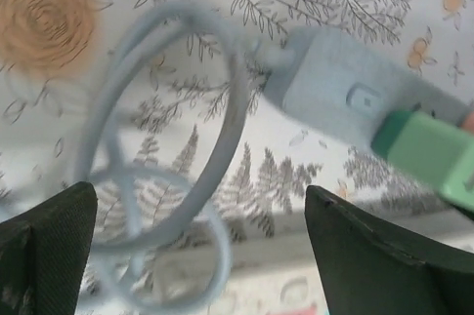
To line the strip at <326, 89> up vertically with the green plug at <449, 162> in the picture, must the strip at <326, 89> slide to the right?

Yes

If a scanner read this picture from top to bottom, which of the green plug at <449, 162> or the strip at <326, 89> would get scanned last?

The green plug

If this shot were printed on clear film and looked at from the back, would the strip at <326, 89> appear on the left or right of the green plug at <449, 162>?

Right

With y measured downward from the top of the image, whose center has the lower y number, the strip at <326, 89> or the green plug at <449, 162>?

The strip

